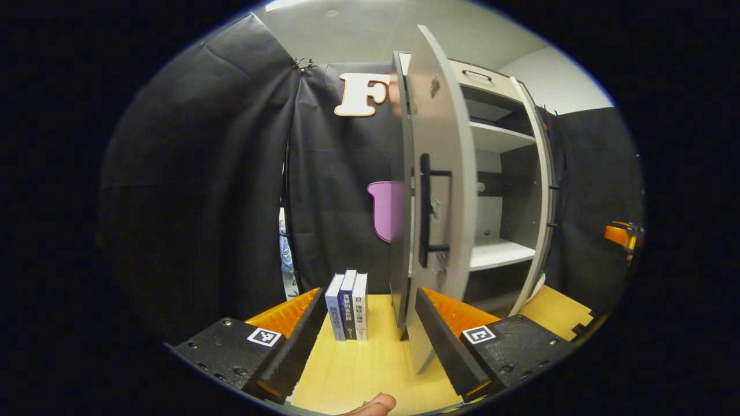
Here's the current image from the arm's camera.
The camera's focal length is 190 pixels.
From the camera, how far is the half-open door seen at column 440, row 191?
approx. 230 mm

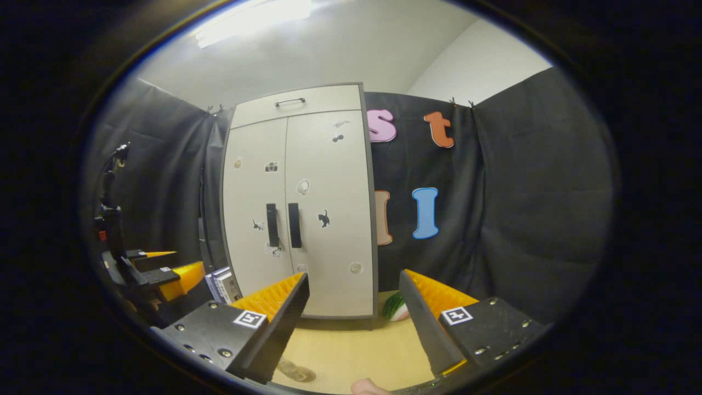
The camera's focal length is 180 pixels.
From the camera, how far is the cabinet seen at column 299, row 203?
approx. 510 mm

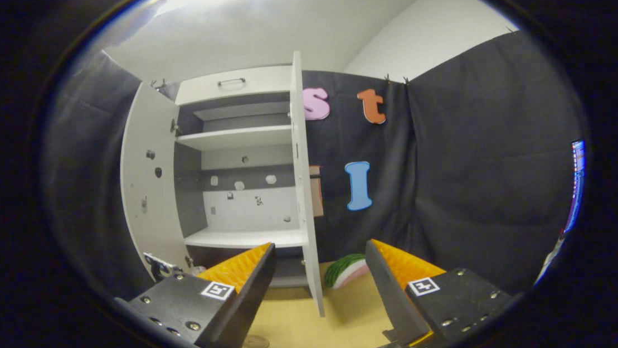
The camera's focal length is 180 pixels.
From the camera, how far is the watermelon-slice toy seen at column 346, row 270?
approx. 676 mm

